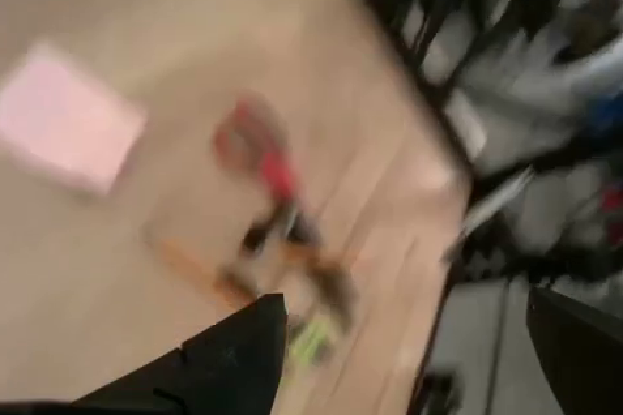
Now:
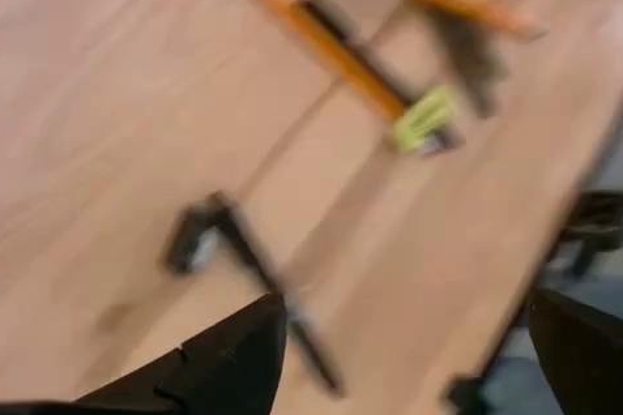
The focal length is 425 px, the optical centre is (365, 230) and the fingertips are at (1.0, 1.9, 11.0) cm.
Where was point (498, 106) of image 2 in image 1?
[355, 321]
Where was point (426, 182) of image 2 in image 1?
[314, 385]
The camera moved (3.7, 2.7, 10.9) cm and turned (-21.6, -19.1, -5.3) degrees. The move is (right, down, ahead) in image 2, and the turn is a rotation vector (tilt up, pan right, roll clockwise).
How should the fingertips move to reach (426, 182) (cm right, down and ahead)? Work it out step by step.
Same point in image 1: (314, 385)
Lens distortion: small, but the point shifts too little to triangulate reliably
Depth ≈ 28.4 cm
Right of the camera = (x − centre x) × depth ÷ focal length = (426 − 365) × 28.4 ÷ 425 = 4.1 cm
Down from the camera = (y − centre y) × depth ÷ focal length = (182 − 230) × 28.4 ÷ 425 = -3.2 cm
From the fingertips = (right, down, depth) − fingertips = (4.1, -3.2, 28.4) − (1.0, 1.9, 11.0) = (3.1, -5.1, 17.4) cm
Between the fingers? no
